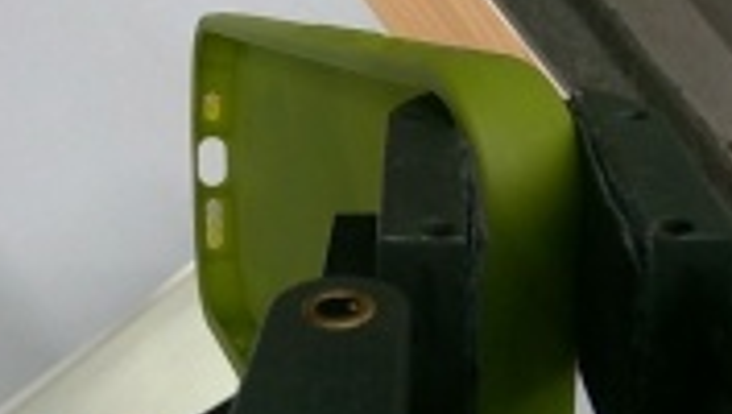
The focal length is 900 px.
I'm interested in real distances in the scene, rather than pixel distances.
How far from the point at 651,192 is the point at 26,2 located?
0.369m

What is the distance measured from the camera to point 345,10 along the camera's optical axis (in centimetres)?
46.6

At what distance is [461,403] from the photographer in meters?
0.078

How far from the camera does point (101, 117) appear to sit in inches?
15.31

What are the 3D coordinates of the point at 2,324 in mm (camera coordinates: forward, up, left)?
(344, -42, 131)

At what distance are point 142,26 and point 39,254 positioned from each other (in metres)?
0.116

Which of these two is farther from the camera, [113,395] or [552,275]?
[113,395]

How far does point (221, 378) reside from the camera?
372mm

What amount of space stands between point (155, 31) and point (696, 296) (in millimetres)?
374

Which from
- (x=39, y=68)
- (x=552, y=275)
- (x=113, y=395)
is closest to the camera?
(x=552, y=275)

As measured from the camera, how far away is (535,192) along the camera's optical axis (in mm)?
87

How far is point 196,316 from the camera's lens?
374 mm

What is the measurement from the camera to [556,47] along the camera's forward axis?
145.9cm

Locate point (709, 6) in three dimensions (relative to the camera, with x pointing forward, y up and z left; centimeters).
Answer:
(167.3, 38.9, -66.9)

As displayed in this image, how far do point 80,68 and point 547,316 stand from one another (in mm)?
342

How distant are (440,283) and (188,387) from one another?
0.305 metres

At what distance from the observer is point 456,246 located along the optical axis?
7.6cm

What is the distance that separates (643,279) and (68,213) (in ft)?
1.073

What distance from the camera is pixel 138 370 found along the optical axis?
359 mm

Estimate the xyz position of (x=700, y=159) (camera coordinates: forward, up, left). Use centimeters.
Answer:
(150.3, 8.2, -57.6)

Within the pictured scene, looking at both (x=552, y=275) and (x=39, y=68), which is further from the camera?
(x=39, y=68)

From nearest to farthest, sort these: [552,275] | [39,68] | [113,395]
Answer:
[552,275]
[113,395]
[39,68]
